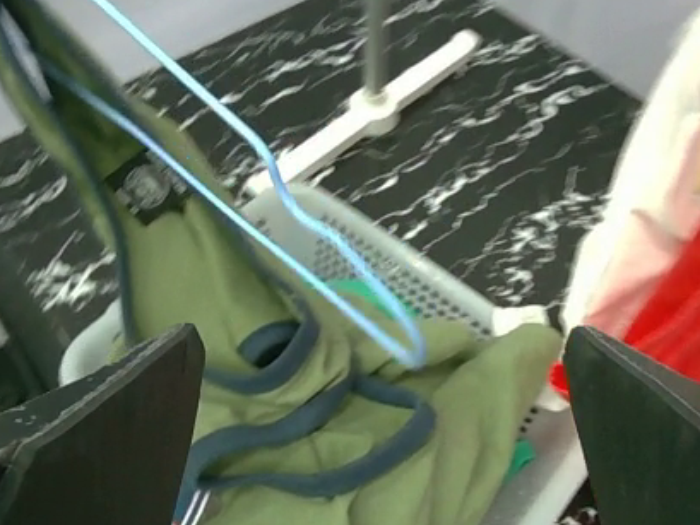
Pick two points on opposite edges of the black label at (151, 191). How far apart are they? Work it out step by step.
Physical size ~ 4.0 cm
Endpoints: (129, 160), (167, 213)
Apparent size = sqrt((167 - 129)**2 + (213 - 160)**2) = 65 px
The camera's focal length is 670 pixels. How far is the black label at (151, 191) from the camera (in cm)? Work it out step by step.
Depth = focal length * physical size / apparent size = 670 * 4.0 / 65 = 41.2 cm
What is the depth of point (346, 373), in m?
0.417
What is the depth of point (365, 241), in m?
0.582
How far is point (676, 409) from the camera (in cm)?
9.1
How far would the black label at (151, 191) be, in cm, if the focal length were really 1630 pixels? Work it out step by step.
Depth = focal length * physical size / apparent size = 1630 * 4.0 / 65 = 100.3 cm
